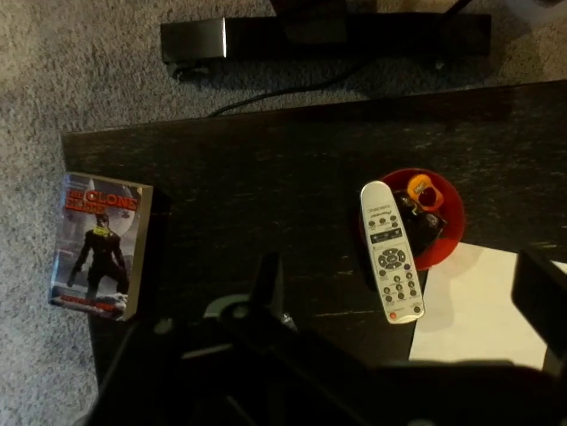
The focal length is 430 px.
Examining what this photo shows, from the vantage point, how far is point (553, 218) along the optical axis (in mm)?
498

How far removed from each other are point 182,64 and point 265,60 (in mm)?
189

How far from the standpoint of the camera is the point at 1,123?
1.090 m

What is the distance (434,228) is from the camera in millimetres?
478

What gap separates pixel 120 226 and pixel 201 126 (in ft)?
0.533

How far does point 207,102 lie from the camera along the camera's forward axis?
1.018m

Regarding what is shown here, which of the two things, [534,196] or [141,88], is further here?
[141,88]

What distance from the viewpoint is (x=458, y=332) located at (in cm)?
53.4

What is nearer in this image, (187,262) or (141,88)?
(187,262)

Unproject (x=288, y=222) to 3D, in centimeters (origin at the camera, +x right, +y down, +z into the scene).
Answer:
(0.7, 1.2, 55.2)

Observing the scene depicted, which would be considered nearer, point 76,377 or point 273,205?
point 273,205

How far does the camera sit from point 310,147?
0.538m

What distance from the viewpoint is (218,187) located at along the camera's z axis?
56.3 centimetres

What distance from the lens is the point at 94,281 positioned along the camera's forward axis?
22.66 inches

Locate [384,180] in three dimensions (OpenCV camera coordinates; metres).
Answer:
(0.116, -0.038, 0.488)

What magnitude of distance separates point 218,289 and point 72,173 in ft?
0.771

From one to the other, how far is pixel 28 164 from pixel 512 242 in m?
1.064
